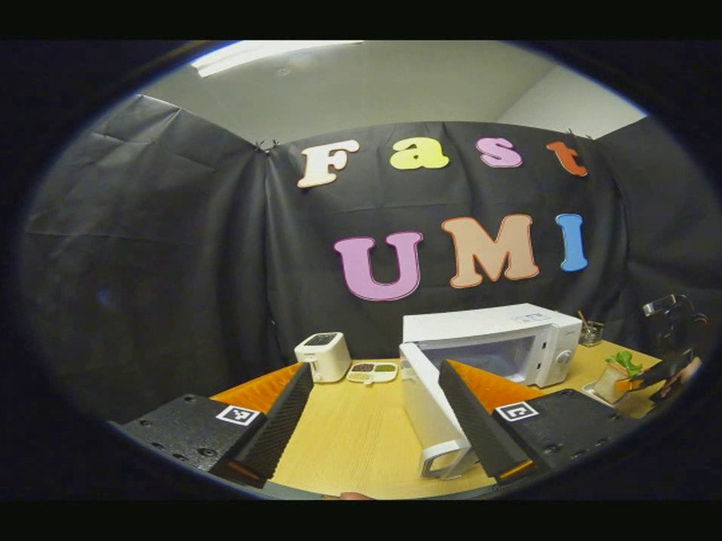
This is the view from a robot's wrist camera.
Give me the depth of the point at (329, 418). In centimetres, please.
52 cm.
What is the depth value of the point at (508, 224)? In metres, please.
0.77 m.
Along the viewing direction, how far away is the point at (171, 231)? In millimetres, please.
571 mm.
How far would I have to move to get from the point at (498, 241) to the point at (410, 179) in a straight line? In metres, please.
0.42 m.
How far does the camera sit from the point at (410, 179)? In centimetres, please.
84 cm.
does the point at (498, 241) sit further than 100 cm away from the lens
No.
